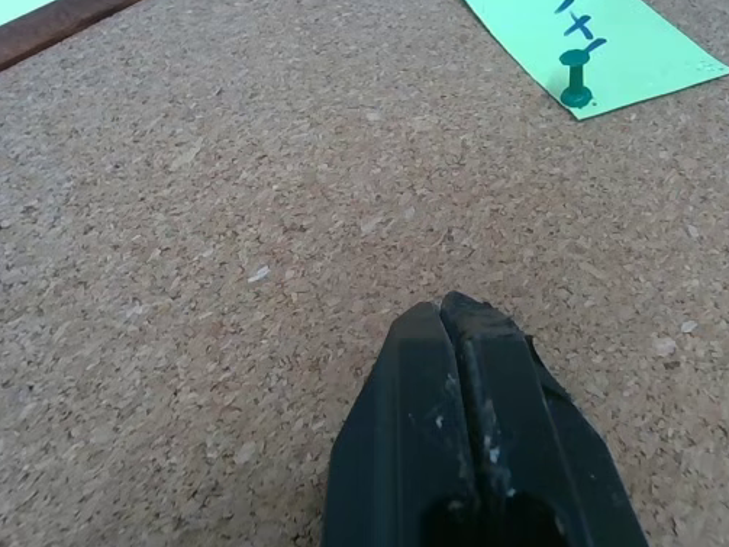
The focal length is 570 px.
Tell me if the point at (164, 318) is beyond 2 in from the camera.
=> Yes
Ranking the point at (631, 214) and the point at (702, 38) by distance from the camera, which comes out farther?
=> The point at (702, 38)
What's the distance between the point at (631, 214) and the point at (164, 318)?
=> 3.8 in
